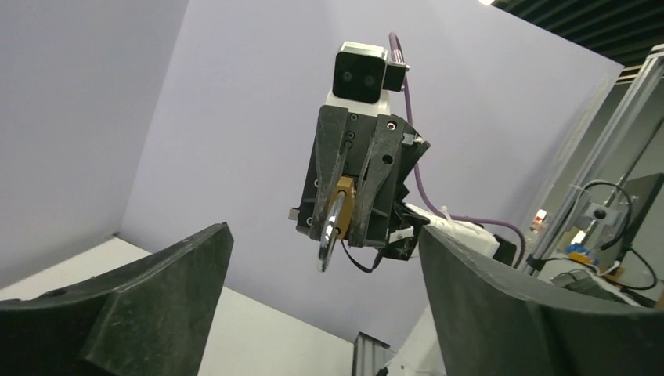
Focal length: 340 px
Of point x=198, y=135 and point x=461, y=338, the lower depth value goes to point x=461, y=338.
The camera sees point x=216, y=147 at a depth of 88 cm.
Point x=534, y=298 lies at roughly 7 cm from the camera.
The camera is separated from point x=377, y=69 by 27 cm.
